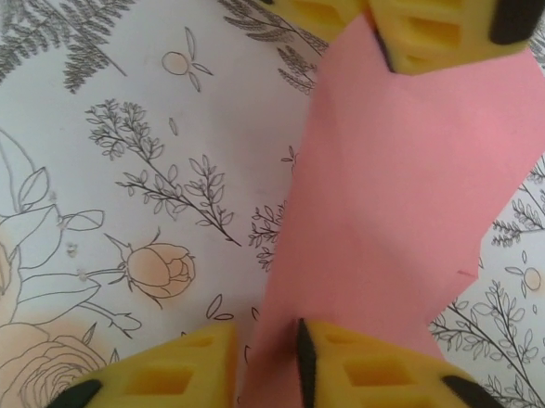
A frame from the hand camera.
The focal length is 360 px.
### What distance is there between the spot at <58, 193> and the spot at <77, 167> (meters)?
0.009m

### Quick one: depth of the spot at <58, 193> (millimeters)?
99mm

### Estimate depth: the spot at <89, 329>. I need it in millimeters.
97mm

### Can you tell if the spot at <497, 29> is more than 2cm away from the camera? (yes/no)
yes

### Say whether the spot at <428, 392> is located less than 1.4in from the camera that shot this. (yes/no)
no

